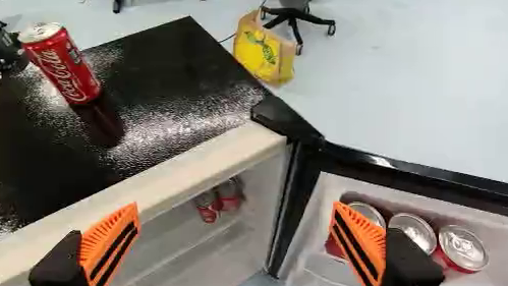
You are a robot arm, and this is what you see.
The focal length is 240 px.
- To push the silver can near (416, 228) toward the red can near (47, 43), should I put my hand on the right or left side of the silver can near (416, 228), as seen from the camera?
- Right.
- Is the silver can near (416, 228) neither right of the centre nor in the exact middle of the photo?
- No.
